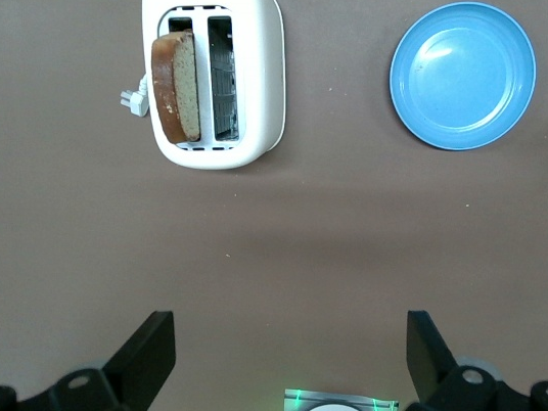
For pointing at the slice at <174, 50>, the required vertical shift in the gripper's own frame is up.
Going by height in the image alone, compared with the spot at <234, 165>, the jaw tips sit lower.
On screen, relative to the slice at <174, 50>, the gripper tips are lower.
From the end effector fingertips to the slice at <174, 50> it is 28.0 centimeters.
